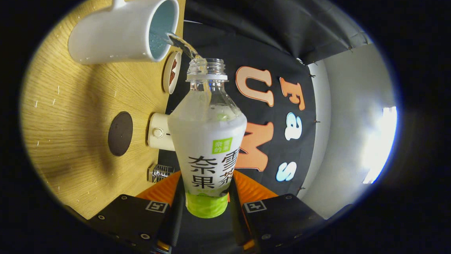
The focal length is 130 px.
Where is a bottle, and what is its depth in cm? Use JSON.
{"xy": [206, 121], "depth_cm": 7.5}
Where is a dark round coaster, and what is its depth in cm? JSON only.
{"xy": [120, 128], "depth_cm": 18.3}
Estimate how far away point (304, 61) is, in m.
1.060
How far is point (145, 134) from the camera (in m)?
0.346
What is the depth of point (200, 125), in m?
0.074
